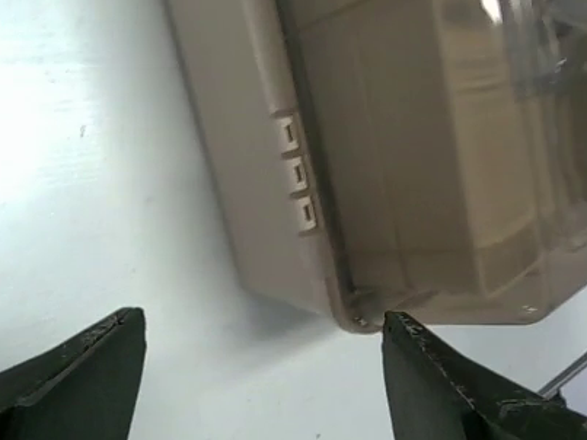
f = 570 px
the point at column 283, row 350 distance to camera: 41.0 cm
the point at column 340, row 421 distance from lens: 44.3 cm
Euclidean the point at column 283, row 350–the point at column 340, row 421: 8.5 cm
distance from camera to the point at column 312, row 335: 42.8 cm
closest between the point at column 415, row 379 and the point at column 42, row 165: the point at column 415, row 379
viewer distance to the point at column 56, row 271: 30.9 cm
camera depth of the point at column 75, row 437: 9.9 cm
